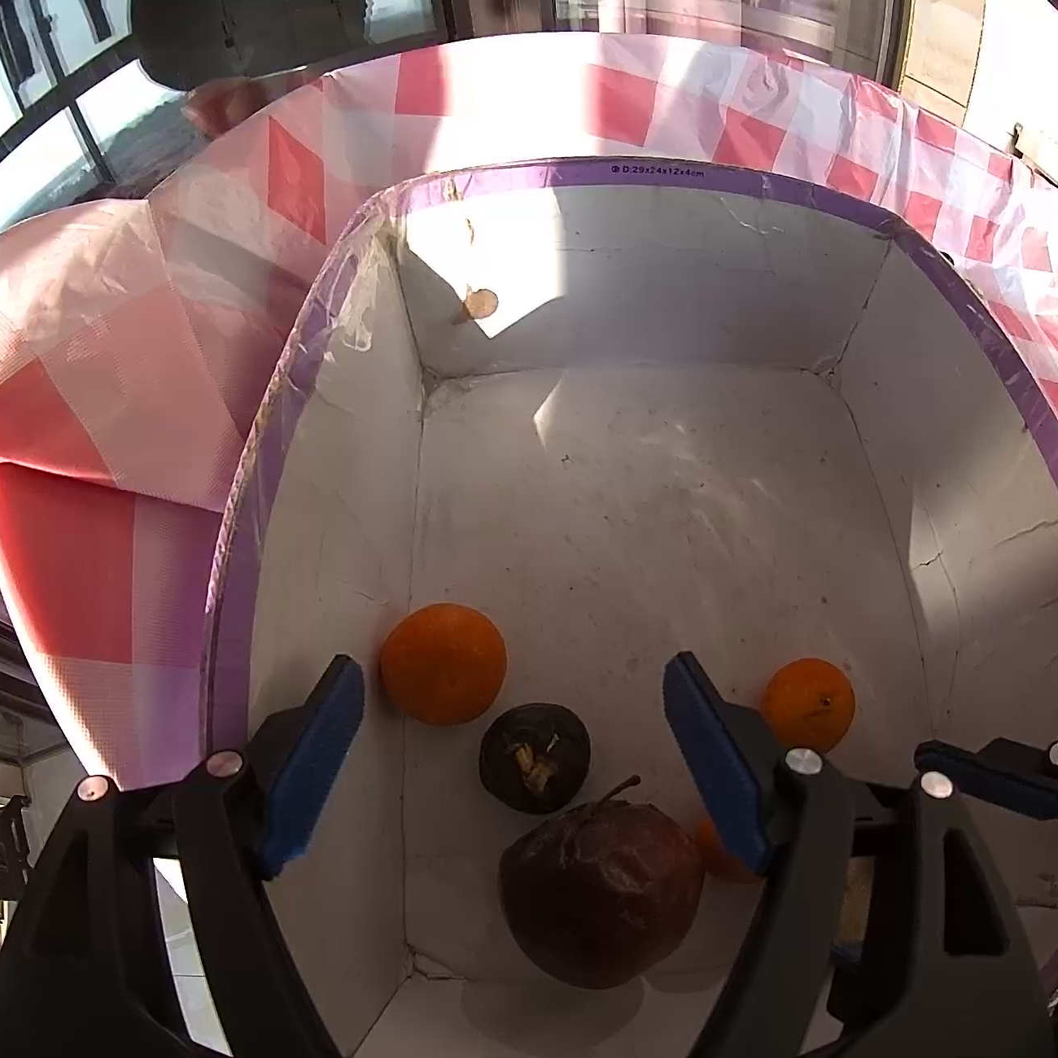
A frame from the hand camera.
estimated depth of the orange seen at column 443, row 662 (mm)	166
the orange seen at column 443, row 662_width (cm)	4.4
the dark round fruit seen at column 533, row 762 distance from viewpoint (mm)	160
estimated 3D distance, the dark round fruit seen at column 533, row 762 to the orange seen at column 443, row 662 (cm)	4.7
